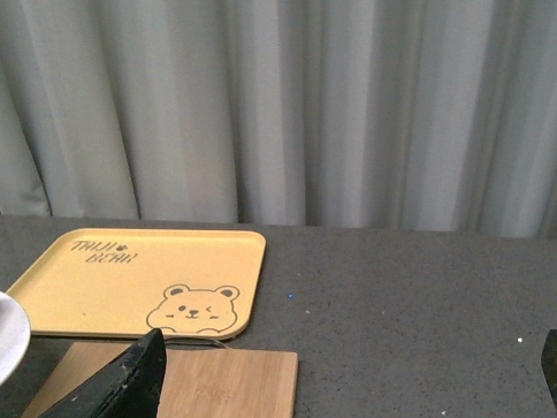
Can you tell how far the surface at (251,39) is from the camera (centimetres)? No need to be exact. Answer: 62 centimetres
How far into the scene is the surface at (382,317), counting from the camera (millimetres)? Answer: 516 millimetres
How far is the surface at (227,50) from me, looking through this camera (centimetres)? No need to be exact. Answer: 64 centimetres
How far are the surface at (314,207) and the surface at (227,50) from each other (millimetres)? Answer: 272 millimetres
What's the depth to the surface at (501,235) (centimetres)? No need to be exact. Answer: 71 centimetres
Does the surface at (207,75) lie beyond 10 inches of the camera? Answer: yes
